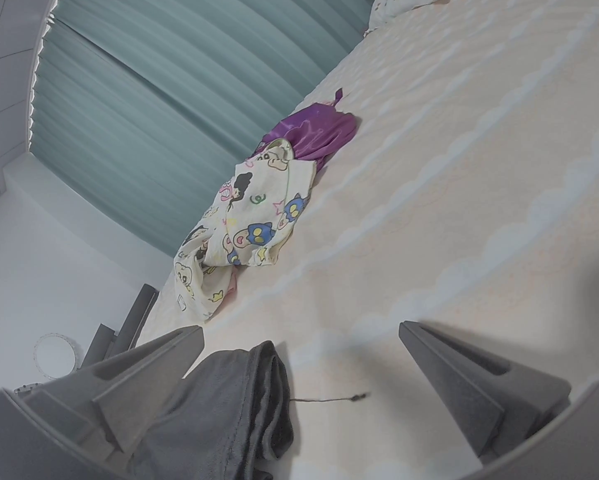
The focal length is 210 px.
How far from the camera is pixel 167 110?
130.9cm

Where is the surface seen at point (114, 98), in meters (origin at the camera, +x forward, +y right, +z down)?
(1.183, -1.529, -1.130)

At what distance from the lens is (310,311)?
162 millimetres

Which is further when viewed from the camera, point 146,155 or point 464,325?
point 146,155

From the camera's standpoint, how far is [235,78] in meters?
1.192

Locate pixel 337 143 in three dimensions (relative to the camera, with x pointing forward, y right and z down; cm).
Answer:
(27.3, 5.2, -13.1)

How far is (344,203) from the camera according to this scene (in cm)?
20.3

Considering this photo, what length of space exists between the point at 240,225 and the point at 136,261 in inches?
101.76

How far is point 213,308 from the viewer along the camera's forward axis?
0.294 metres

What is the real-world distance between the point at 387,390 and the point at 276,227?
9.17 inches

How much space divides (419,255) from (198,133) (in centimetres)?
178.7

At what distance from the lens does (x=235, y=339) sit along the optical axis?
224mm

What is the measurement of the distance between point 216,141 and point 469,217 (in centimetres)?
173.3

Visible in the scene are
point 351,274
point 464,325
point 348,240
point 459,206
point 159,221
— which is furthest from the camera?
point 159,221

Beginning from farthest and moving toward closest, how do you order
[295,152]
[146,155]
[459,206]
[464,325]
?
[146,155], [295,152], [459,206], [464,325]

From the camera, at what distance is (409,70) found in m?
0.240

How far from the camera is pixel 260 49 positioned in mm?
1069

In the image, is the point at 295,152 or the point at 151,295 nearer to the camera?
the point at 295,152

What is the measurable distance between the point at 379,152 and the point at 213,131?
163.2cm

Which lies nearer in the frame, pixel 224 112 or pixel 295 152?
pixel 295 152

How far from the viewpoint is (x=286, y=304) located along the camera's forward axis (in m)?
0.189

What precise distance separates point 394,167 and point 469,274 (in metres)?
0.115

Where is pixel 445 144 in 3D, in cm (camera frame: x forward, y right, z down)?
(13.5, 11.2, -7.1)
